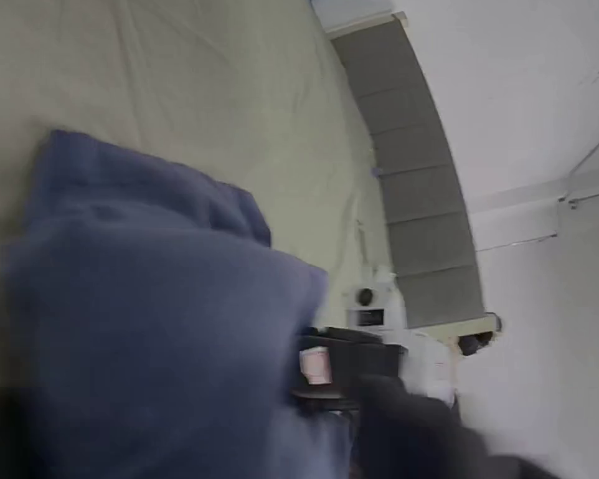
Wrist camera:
What's the distance to point (497, 366) from the camera position? Measure in centimetres. Answer in JSON. -> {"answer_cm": 382.7}
point (482, 135) or point (161, 96) nearer to camera
Answer in JSON. -> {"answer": "point (161, 96)"}
how much farther is point (375, 124) compared to point (231, 63)
Measure in centimetres. Answer in JSON. -> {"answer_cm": 91.3}
Work out which of point (420, 75) and point (513, 109) is closer to the camera. Answer in JSON. -> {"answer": "point (420, 75)"}
What is the true 3D distance from point (482, 135) to point (231, 63)? Measure in centimetres. Answer in JSON. -> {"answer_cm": 290.4}
Tell me how far it is between point (161, 96) and point (497, 366). Measure in centimetres. Answer in JSON. -> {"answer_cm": 476.4}
How far apart, point to point, are point (375, 124) and point (420, 75)? Measure in centimetres. Answer in JSON. -> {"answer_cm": 26.7}
